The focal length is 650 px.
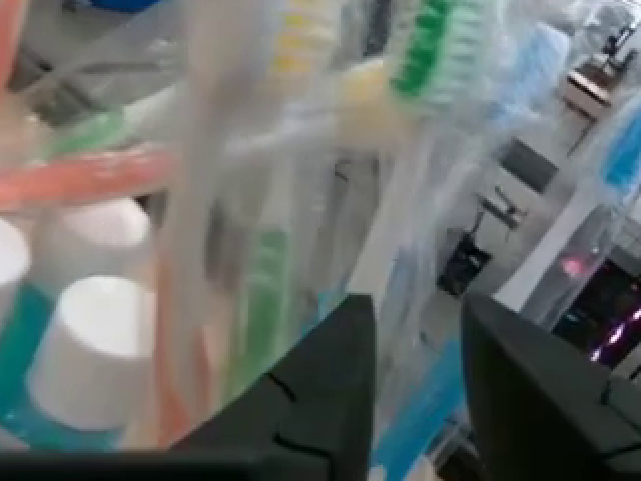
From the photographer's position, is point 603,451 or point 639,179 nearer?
point 603,451

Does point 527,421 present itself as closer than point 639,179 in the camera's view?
Yes

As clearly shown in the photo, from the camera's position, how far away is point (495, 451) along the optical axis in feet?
0.288

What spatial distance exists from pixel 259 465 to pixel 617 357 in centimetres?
234.9

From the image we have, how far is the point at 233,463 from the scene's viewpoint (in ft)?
0.117

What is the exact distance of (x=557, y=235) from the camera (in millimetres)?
150

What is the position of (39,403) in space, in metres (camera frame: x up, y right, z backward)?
(-0.029, -0.051, -0.121)

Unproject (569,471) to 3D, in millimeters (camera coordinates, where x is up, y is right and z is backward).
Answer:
(-23, 25, -65)

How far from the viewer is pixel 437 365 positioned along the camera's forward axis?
15.7 cm

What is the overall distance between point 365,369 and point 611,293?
2.241 metres

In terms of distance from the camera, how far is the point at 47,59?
2.170 meters

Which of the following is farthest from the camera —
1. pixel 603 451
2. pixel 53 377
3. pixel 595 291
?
pixel 595 291

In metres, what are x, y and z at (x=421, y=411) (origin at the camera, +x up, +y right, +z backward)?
(-0.041, 0.025, -0.157)

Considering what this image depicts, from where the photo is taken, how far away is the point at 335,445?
61 millimetres

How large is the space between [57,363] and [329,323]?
0.181 feet

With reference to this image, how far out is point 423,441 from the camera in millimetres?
158

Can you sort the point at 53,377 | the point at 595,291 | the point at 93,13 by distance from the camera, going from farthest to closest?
1. the point at 93,13
2. the point at 595,291
3. the point at 53,377

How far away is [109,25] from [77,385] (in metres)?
2.843

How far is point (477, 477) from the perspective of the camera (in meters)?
0.278

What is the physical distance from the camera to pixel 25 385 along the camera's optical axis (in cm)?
12.3

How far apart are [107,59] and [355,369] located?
2576 mm

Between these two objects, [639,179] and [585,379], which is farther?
[639,179]

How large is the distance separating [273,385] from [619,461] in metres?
0.036
